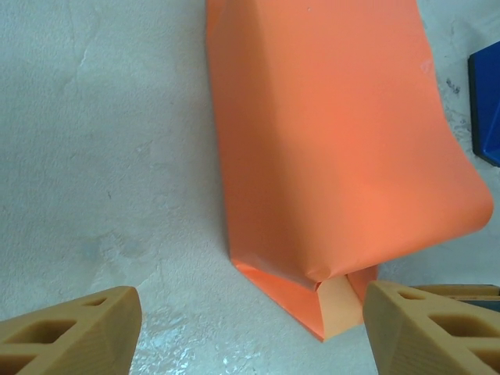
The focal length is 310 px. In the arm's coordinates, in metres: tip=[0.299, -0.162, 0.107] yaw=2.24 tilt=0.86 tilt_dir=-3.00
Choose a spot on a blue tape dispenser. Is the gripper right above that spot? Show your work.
Blue tape dispenser: at (487, 108)
Where the gripper would land: (166, 281)
Error right in the image ~ 0.378 m
Error up in the image ~ 0.201 m
Image right, in the arm's axes = (cos(yaw), sin(yaw)) = (cos(2.24), sin(2.24)) = (-0.620, 0.784)
Image up, in the arm's axes = (-sin(yaw), cos(yaw)) = (-0.784, -0.620)
Move = error right * image right + error up * image up = 0.378 * (-0.620, 0.784) + 0.201 * (-0.784, -0.620) = (-0.392, 0.172) m
New position = tip + move = (0.299, -0.162) + (-0.392, 0.172) = (-0.093, 0.010) m
Distance to move = sqrt((-0.392)**2 + 0.172**2) = 0.428 m
Lined up (within 0.02 m)? 0.428 >= 0.02, so no
